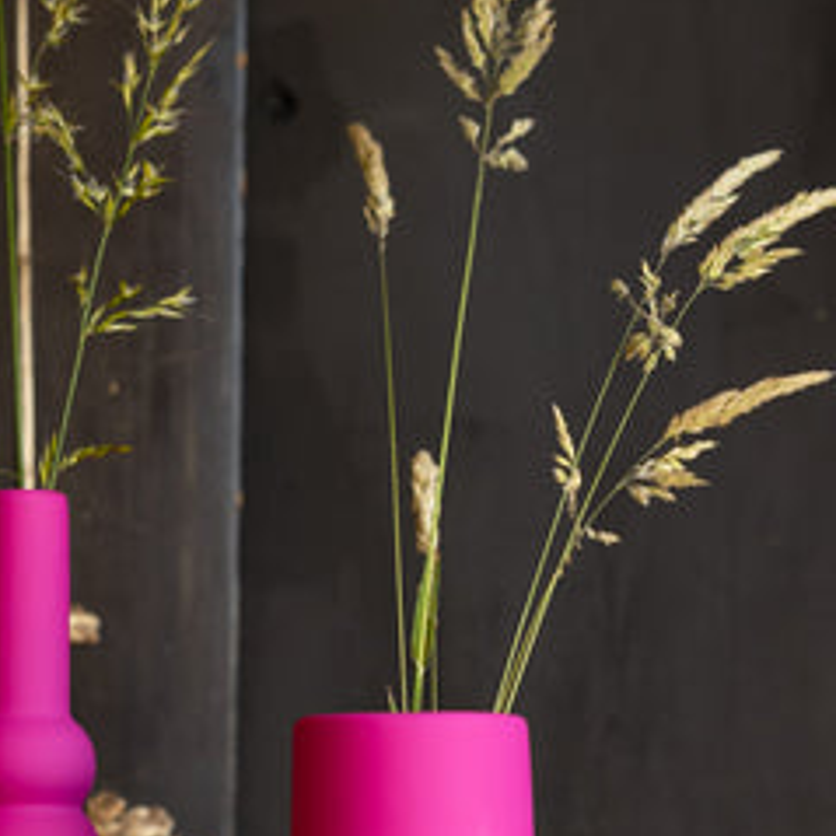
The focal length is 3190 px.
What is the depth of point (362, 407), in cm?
117.3
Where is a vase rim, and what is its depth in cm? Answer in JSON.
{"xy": [414, 718], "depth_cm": 93.6}
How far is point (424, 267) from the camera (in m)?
1.173
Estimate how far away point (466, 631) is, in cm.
116.5
